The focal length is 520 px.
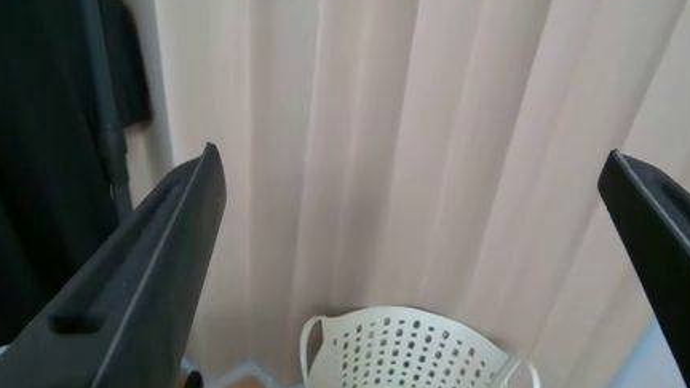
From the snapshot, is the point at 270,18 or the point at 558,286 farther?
the point at 558,286

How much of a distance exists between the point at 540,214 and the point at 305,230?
1.505 feet

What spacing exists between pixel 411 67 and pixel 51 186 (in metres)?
0.601

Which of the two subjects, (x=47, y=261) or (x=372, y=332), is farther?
(x=372, y=332)

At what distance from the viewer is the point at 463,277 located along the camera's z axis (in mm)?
1081

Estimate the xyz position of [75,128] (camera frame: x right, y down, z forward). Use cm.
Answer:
(-41.4, -10.1, 81.8)

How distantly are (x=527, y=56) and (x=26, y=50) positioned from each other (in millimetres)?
742

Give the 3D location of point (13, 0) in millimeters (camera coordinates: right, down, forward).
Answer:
(-448, -262, 719)

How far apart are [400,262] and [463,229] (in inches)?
6.18

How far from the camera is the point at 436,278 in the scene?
109.7 cm

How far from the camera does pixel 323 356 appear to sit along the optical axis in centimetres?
110.5

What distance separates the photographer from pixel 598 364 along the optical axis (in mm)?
1190

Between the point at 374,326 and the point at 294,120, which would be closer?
the point at 294,120

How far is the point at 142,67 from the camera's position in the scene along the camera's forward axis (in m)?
0.858

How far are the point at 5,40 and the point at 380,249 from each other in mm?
716

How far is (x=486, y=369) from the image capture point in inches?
44.66

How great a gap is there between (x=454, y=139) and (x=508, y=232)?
9.28 inches

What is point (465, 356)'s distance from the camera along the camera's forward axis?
1.171 metres

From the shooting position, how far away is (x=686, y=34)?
2.469 feet

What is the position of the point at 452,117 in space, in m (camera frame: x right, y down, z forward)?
(0.187, -0.131, 0.877)

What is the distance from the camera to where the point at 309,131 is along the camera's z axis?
3.010ft
